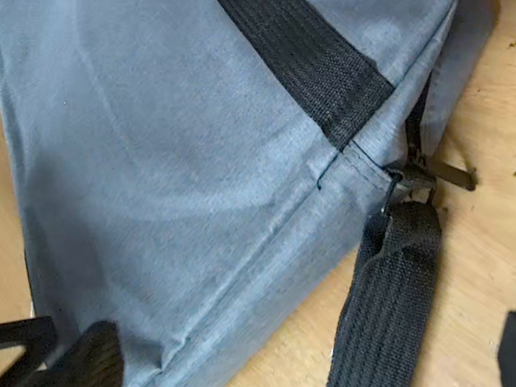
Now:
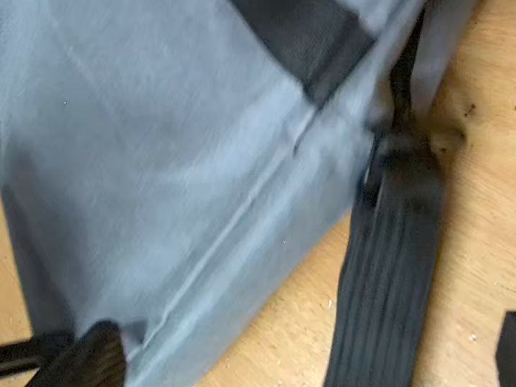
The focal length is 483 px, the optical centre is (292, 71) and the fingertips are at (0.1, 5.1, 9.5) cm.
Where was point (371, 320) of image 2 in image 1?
[367, 360]
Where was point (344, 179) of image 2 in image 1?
[362, 214]
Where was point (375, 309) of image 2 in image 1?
[371, 349]
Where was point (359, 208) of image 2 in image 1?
[364, 251]
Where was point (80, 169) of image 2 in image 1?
[91, 191]
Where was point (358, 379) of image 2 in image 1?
out of view
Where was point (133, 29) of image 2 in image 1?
[152, 62]
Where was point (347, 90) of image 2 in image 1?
[368, 131]
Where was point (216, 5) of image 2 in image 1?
[236, 45]
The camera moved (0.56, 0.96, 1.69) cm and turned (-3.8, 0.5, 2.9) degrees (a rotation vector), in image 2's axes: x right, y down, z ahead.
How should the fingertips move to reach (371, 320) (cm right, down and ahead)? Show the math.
Same point in image 1: (367, 360)
Lens distortion: small
Corrected for the turn = (367, 360) rotated by (3.8, -0.5, -2.9) degrees = (373, 314)
Shift in y = 314 − 320 = -6 px, too small to triangulate
Depth ≈ 20.4 cm
Right of the camera ≈ 3.3 cm
Down from the camera ≈ 9.8 cm
From the fingertips = (right, down, depth) − fingertips = (3.3, 9.8, 20.4) − (0.1, 5.1, 9.5) = (3.2, 4.7, 10.9) cm
Would the fingertips close on that exact spot? no
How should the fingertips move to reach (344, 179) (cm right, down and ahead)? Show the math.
Same point in image 1: (362, 214)
Lens distortion: small, but non-square pixels can throw off triangulation
Depth ≈ 20.2 cm
Right of the camera ≈ 2.2 cm
Down from the camera ≈ 4.2 cm
From the fingertips = (right, down, depth) − fingertips = (2.2, 4.2, 20.2) − (0.1, 5.1, 9.5) = (2.1, -0.9, 10.7) cm
Would the fingertips close on that exact spot? no
